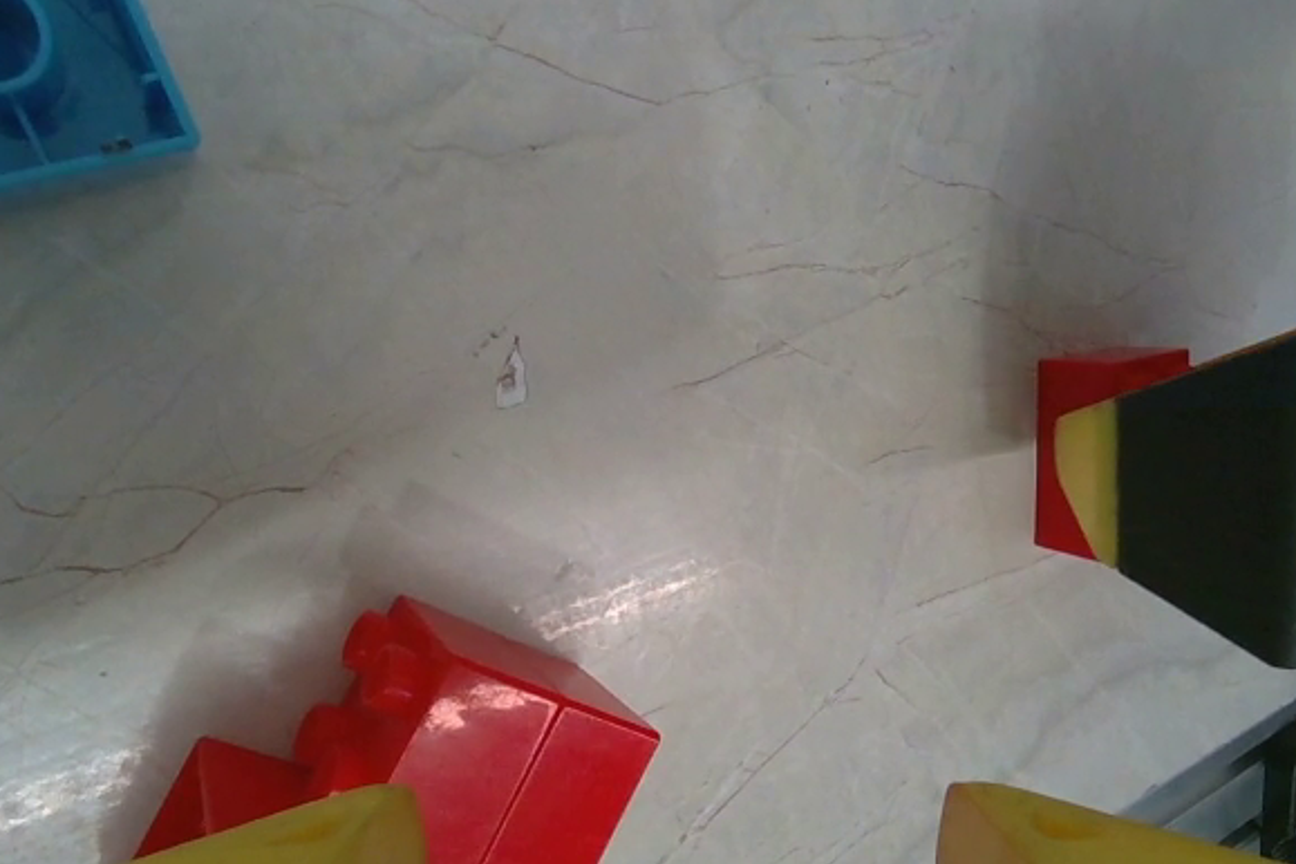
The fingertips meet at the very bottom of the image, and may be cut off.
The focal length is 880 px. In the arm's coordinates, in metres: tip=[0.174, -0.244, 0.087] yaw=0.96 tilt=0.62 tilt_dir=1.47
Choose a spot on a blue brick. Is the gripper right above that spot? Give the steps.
Blue brick: at (59, 74)
Spot straight below the gripper: (533, 708)
Offset right in the image ≈ -0.048 m
Offset up in the image ≈ 0.081 m
Image right, in the arm's axes = (cos(yaw), sin(yaw)) = (cos(0.96), sin(0.96)) = (0.574, 0.819)
Image up, in the arm's axes = (-sin(yaw), cos(yaw)) = (-0.819, 0.574)
Move = offset right × image right + offset up × image up = -0.048 × (0.574, 0.819) + 0.081 × (-0.819, 0.574) = (-0.094, 0.007) m
Goal = tip + move = (0.174, -0.244) + (-0.094, 0.007) = (0.080, -0.237) m
Distance to move = √((-0.094)² + 0.007²) = 0.094 m
Lined up (within 0.02 m)? 0.094 ≥ 0.02, so no
